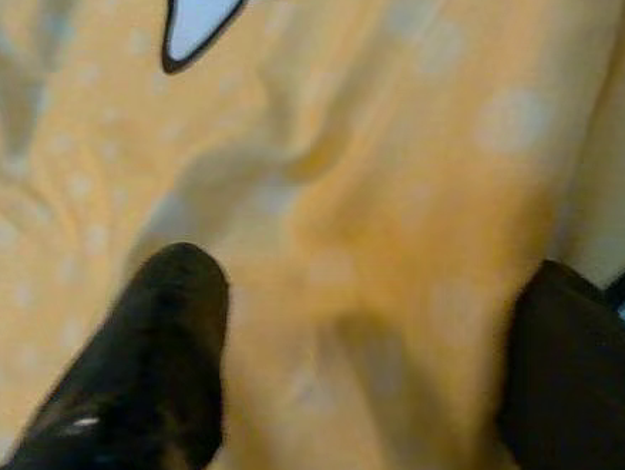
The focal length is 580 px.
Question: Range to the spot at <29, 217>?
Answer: 211 mm.

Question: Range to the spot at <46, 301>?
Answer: 196 mm.

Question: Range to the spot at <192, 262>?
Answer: 91 mm.

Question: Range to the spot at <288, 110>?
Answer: 137 mm.

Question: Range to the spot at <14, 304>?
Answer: 206 mm.

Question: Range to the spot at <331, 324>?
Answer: 118 mm.

